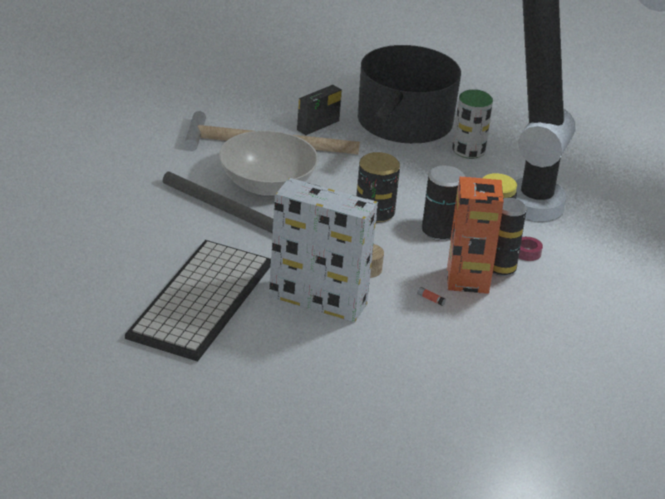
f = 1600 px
More than 1.7 m between the camera and the spot at pixel 524,193? -> Yes.
How far apart, point to point, are the box seen at 475,234 and the battery seen at 431,296 (meters)? -> About 0.13 m apart.
Say the depth of the can seen at 509,237. Give it in meters. -> Approximately 2.74 m.
